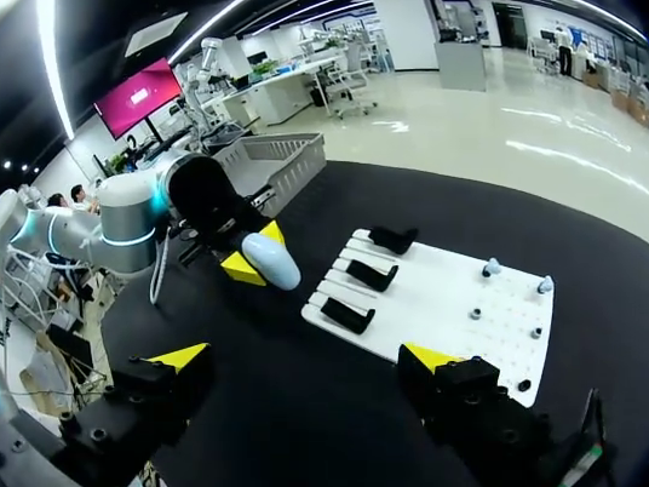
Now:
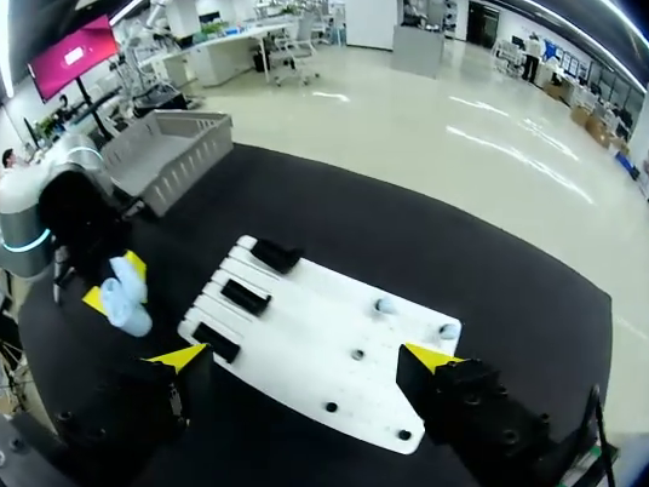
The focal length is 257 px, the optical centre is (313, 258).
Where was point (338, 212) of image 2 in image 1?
[435, 205]
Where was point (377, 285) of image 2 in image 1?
[478, 257]
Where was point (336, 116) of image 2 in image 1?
[401, 142]
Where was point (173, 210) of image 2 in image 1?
[281, 216]
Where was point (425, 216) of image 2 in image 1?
[507, 201]
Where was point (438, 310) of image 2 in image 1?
[532, 273]
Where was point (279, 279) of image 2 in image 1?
[395, 260]
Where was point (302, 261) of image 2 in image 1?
[414, 243]
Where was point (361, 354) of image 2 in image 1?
[478, 313]
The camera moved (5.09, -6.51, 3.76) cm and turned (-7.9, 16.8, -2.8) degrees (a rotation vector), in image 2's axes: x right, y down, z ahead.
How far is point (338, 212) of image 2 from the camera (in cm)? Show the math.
In image 1: (435, 205)
Lens distortion: too large to triangulate
Depth ≈ 35.3 cm
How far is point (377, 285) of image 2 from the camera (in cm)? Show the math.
In image 1: (478, 257)
Lens distortion: too large to triangulate
Depth ≈ 28.9 cm
